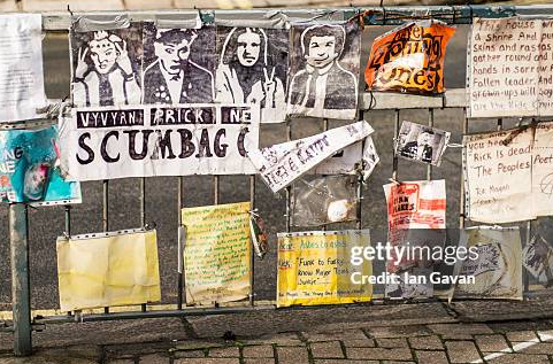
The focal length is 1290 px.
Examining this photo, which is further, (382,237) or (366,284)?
(382,237)

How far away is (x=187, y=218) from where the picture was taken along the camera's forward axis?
639 cm

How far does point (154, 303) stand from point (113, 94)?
64.2 inches

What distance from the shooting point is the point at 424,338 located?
6.55 meters

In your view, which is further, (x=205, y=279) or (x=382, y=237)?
(x=382, y=237)

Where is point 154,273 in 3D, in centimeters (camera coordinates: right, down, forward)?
(-61, 46, 643)

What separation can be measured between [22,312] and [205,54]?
1.54 m

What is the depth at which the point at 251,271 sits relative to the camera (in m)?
6.55

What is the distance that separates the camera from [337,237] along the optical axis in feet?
21.6

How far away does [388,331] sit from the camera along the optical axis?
21.8 feet

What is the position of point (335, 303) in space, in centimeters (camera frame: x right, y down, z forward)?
(30, 63, 664)

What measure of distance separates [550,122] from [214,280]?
1907 mm

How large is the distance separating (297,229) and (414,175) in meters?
1.53

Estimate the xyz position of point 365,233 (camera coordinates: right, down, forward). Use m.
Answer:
(0.45, 0.27, 6.61)

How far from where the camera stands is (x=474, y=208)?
6.69m

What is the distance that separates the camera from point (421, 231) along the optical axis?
666 cm

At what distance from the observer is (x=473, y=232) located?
674cm

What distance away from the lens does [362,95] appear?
6.44 m

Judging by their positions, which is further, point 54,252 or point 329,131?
point 54,252

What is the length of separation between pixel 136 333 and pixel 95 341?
22 centimetres

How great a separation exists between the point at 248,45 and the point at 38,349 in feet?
6.02
